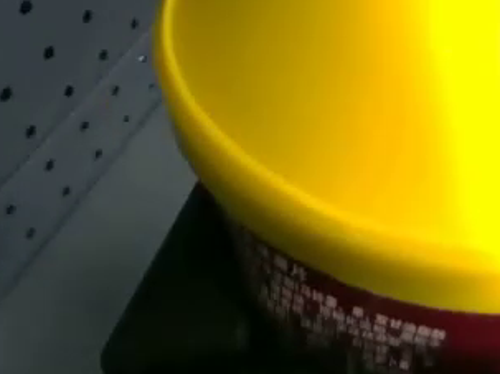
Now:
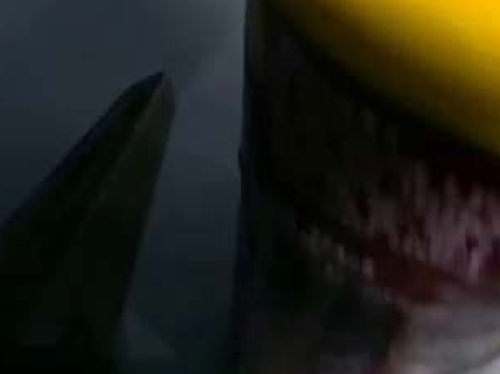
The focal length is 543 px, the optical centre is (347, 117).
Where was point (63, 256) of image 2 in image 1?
on the gripper
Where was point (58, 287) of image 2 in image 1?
on the gripper
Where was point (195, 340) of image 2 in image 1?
out of view
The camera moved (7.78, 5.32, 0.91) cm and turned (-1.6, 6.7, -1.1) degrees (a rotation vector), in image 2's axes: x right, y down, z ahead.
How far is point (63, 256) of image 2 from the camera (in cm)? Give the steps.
Same point in image 1: it moves with the camera, so can't triangulate
Depth by eye: about 7.4 cm
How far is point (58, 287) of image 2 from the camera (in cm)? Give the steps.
Same point in image 1: it moves with the camera, so can't triangulate
Depth by eye: about 7.3 cm
